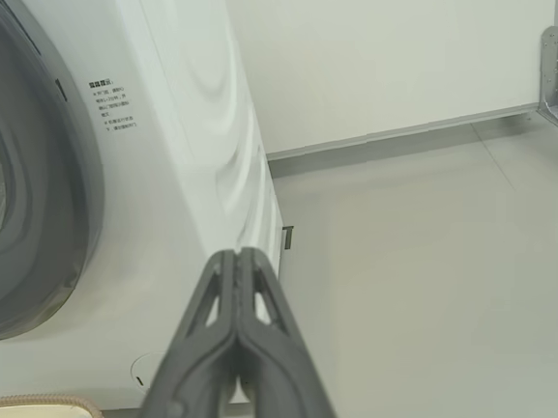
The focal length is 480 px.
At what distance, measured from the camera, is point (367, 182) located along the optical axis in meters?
1.09

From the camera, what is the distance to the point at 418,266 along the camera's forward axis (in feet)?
2.71

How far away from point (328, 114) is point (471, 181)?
1.093ft

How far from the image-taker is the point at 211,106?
56.0 centimetres

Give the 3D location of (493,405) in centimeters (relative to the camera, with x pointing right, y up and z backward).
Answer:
(25.5, -23.6, -59.5)

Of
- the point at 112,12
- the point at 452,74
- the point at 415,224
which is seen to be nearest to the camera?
the point at 112,12

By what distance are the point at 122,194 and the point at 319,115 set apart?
716 millimetres

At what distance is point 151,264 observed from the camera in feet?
1.66

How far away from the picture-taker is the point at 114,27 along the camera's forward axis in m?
0.37

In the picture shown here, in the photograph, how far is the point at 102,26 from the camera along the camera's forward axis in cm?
37.1

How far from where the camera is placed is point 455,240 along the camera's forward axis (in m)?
0.86

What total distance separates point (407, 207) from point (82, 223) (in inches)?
27.51

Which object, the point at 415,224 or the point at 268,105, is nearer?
the point at 415,224

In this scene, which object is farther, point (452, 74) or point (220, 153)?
point (452, 74)

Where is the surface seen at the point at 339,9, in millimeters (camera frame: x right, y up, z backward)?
(123, 404, -977)

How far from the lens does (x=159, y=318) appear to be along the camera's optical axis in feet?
1.81

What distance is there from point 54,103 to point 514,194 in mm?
838

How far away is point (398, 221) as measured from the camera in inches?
37.22

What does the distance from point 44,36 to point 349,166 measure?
2.880 ft

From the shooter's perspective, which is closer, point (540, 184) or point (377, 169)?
point (540, 184)

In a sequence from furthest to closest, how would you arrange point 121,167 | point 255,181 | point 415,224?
1. point 415,224
2. point 255,181
3. point 121,167

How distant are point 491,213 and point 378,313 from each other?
31.5 centimetres

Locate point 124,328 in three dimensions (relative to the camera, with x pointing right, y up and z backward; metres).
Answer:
(-0.185, -0.144, -0.565)
